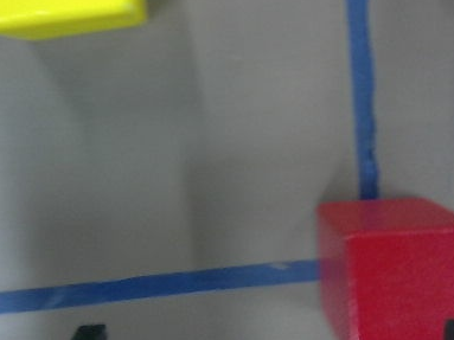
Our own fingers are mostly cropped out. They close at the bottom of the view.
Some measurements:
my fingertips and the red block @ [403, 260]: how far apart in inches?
1.8 inches

